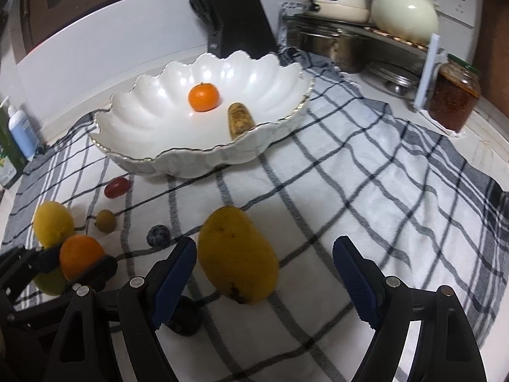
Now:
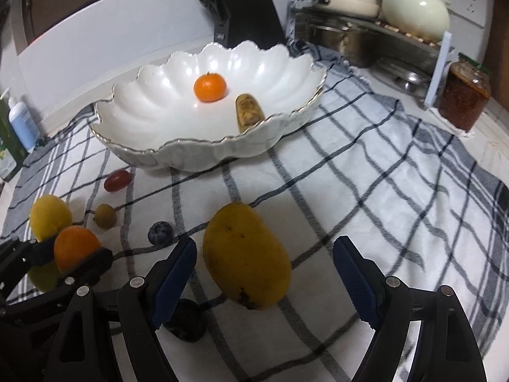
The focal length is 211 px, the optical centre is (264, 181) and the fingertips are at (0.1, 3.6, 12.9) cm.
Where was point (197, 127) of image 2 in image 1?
[191, 135]
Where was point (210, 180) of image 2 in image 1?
[204, 185]
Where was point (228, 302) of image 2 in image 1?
[221, 299]
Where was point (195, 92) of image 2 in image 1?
[190, 101]
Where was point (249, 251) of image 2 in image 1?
[239, 250]
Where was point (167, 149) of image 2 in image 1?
[163, 157]
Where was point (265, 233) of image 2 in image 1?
[254, 233]
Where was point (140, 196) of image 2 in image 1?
[139, 202]
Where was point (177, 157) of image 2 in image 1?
[173, 165]
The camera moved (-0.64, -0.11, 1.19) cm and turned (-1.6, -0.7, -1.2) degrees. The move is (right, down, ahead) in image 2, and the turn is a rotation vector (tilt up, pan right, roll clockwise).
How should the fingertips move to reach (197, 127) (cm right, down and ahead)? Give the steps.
Match in image 1: (191, 135)
Lens distortion: small
With the camera's turn undone = (191, 135) rotated by (1.6, 0.7, 1.2) degrees = (194, 127)
Parallax in x = 194 - 197 = -3 px, too small to triangulate
Estimated depth ≈ 24.6 cm
Right of the camera ≈ -8.3 cm
Down from the camera ≈ -6.7 cm
From the fingertips = (right, down, depth) - fingertips = (-8.3, -6.7, 24.6) - (0.1, 3.6, 12.9) = (-8.4, -10.3, 11.7) cm
Would the fingertips close on that exact spot? no
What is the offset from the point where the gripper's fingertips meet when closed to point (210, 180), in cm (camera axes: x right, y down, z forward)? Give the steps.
Match in image 1: (204, 185)
Lens distortion: small
With the camera's turn undone = (204, 185) rotated by (1.6, 0.7, 1.2) degrees = (207, 178)
Parallax in x = 207 - 210 = -3 px, too small to triangulate
Estimated depth ≈ 19.7 cm
Right of the camera ≈ -5.2 cm
Down from the camera ≈ -0.1 cm
From the fingertips = (right, down, depth) - fingertips = (-5.2, -0.1, 19.7) - (0.1, 3.6, 12.9) = (-5.3, -3.7, 6.8) cm
Would the fingertips close on that exact spot? no
